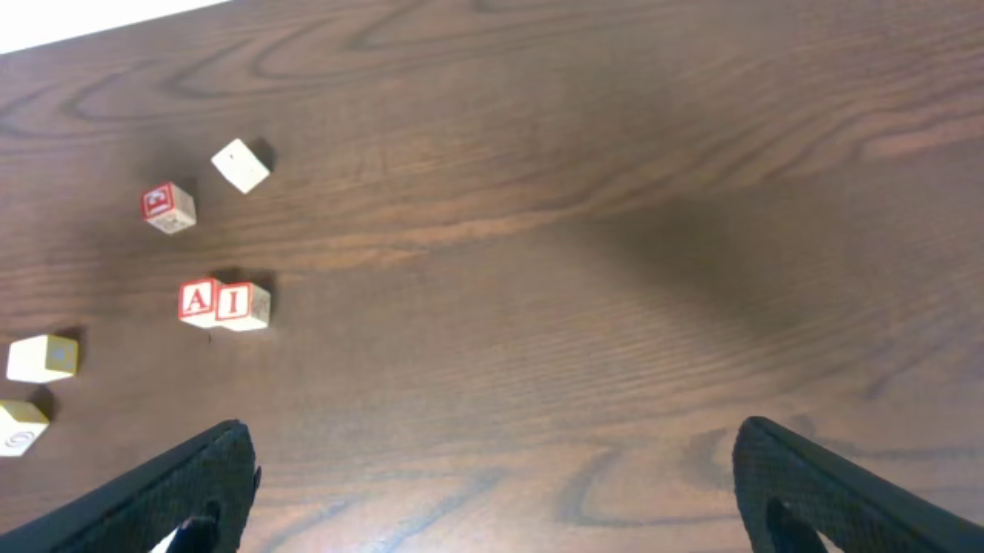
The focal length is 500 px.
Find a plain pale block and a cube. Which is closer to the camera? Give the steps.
Plain pale block: at (237, 162), depth ≈ 43.7 cm
Cube: at (243, 298), depth ≈ 39.1 cm
Comparison: 39.1 < 43.7
Closer to the camera: cube
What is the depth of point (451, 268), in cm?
41.4
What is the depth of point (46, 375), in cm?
40.4
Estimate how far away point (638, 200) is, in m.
0.415
